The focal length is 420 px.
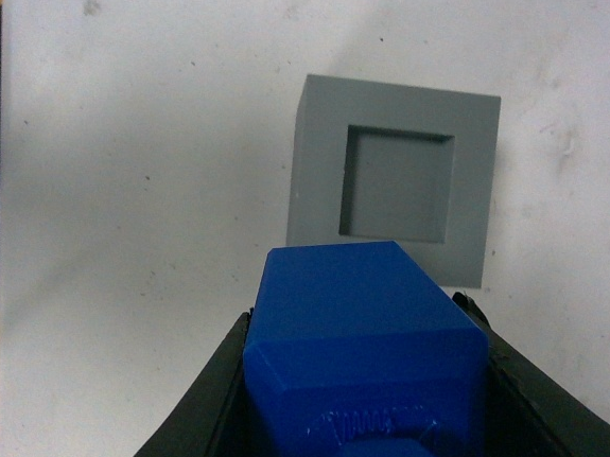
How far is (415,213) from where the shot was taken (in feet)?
0.658

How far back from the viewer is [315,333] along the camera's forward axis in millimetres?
73

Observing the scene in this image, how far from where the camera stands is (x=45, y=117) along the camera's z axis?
244 mm

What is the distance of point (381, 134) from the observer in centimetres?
19.4

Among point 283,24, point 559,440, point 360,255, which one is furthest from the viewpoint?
point 283,24

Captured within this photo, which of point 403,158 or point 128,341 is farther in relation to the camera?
point 128,341

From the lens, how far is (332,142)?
0.184 m

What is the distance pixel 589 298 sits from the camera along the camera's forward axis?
0.288 meters

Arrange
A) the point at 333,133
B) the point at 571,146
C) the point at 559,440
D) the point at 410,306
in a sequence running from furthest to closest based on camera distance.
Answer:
the point at 571,146 → the point at 333,133 → the point at 410,306 → the point at 559,440

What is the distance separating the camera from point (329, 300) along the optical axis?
0.287ft

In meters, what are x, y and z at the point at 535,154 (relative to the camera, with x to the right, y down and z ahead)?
(0.151, -0.049, 0.276)

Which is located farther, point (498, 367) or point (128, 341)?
point (128, 341)

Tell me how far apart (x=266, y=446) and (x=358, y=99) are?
0.148m

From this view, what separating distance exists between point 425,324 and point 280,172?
7.63 inches

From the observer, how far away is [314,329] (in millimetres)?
75

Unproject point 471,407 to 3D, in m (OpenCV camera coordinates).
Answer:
(0.028, 0.030, 0.072)

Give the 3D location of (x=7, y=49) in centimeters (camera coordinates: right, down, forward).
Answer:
(-17.1, -10.4, 23.9)

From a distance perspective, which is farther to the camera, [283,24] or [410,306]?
[283,24]

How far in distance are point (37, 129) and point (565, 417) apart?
28.0cm

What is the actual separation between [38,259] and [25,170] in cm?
5.3

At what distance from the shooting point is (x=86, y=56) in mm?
243

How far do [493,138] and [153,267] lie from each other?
198mm

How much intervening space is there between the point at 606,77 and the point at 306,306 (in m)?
0.301
